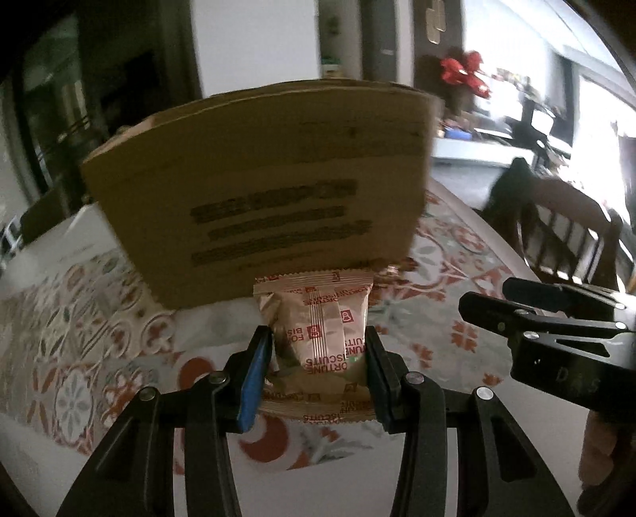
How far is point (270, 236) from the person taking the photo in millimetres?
159

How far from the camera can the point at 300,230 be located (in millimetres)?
161

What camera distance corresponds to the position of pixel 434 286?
0.645 ft

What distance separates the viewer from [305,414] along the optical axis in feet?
0.30

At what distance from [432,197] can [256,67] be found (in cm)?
113.6

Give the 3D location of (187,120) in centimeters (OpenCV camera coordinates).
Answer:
(-6.3, -7.4, 9.2)

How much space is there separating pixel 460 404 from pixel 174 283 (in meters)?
0.19

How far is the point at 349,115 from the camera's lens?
0.11 metres

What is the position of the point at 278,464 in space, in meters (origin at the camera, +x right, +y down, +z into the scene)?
(-0.022, 0.116, 0.111)

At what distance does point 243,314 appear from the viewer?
7.44 inches

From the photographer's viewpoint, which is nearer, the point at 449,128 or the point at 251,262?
the point at 251,262

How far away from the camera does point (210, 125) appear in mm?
98

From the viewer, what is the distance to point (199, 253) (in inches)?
6.08

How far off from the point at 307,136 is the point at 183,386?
18.4cm

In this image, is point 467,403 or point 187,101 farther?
point 187,101

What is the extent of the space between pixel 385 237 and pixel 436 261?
0.242 feet

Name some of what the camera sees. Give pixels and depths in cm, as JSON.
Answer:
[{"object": "table", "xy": [457, 342], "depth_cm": 15.8}, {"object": "cardboard box", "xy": [258, 190], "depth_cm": 13.3}, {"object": "biscuit packet", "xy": [318, 342], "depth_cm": 9.8}]

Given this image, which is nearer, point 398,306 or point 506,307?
point 506,307
